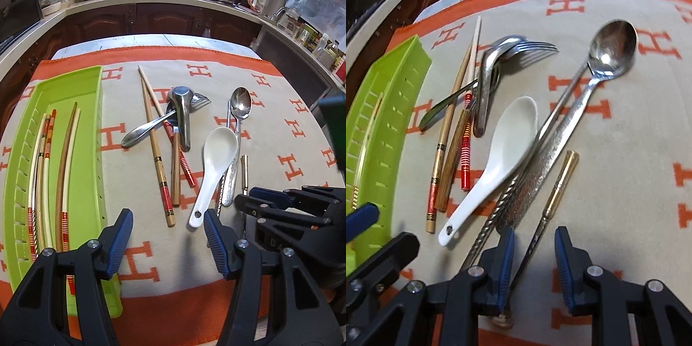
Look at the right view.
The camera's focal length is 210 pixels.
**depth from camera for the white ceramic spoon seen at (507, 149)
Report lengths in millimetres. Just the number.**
147

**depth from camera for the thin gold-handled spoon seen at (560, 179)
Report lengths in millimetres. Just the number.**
131

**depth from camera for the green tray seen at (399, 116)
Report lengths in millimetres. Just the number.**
194

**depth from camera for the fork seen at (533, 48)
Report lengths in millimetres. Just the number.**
166

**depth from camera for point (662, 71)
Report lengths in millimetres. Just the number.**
127

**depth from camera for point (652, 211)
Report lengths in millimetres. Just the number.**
108

